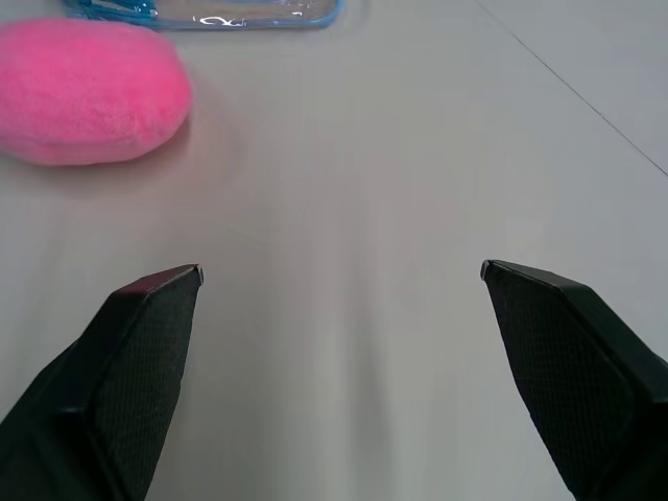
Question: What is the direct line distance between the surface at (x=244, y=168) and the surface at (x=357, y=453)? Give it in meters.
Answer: 0.149

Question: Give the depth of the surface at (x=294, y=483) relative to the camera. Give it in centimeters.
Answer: 14.9

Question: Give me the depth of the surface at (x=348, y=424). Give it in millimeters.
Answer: 161

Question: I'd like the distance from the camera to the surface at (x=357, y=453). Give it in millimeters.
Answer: 155

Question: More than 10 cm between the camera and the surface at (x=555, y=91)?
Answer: Yes

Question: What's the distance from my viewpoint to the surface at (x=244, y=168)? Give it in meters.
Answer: 0.221

